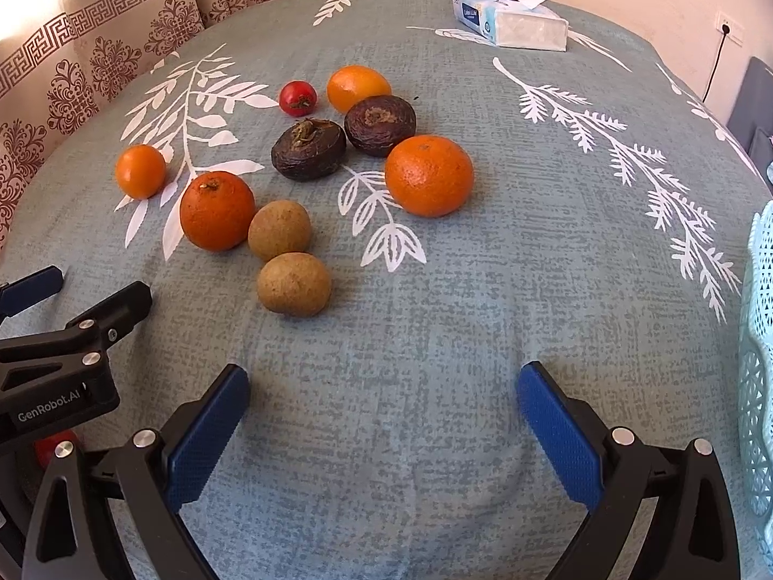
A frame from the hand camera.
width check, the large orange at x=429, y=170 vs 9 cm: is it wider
No.
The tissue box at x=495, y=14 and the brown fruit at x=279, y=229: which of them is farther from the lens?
The tissue box.
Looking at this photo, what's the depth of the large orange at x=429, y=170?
13.0 cm.
